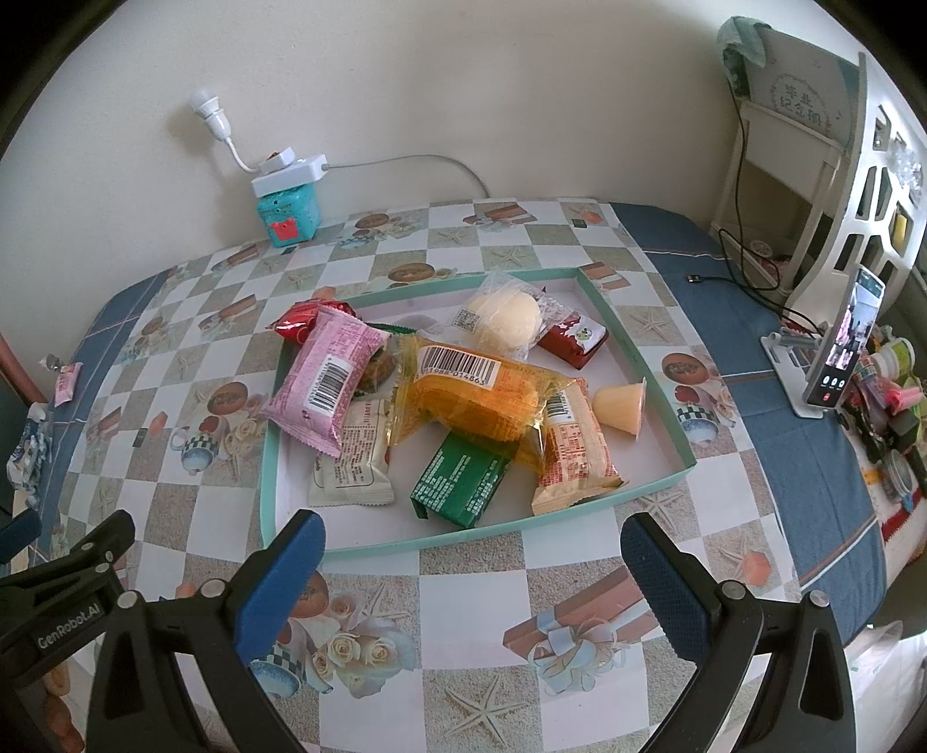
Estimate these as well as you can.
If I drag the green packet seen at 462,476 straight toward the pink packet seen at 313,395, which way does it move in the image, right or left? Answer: left
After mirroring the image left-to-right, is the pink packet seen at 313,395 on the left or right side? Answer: right
